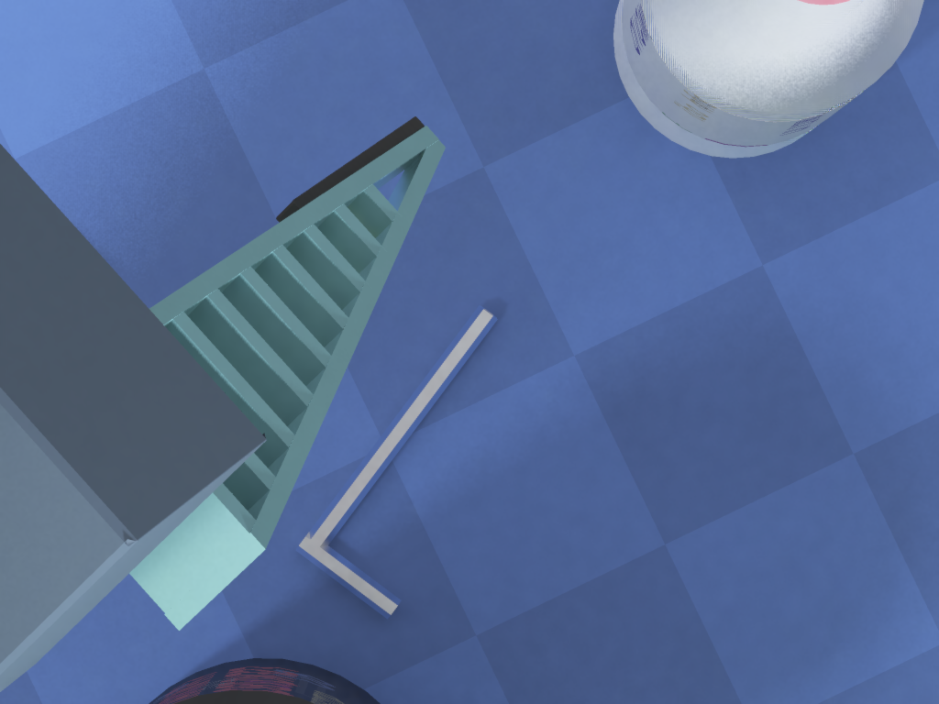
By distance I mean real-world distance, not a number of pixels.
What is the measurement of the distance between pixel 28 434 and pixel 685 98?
1.357 feet

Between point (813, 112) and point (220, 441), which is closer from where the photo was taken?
point (220, 441)

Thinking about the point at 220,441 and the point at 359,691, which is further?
the point at 359,691

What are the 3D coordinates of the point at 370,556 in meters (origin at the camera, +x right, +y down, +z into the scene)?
(-0.024, 0.051, 0.991)

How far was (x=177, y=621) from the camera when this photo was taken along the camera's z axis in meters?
0.557

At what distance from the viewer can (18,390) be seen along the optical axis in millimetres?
505

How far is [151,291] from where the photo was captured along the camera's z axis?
3.252 ft

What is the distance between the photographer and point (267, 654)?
3.247ft

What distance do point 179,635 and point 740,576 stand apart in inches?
5.50

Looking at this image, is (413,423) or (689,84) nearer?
(689,84)

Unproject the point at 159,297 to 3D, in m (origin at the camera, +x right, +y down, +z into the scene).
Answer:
(-0.077, -0.014, 0.991)

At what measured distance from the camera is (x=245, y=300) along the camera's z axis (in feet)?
1.924

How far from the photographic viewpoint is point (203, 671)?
38.36 inches

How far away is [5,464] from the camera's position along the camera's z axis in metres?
0.506

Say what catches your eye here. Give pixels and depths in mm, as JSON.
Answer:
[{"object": "hex key", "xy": [379, 464], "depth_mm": 986}]

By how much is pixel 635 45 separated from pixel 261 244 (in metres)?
0.339

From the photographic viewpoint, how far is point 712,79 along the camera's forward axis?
33.52 inches

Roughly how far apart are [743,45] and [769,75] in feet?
0.038
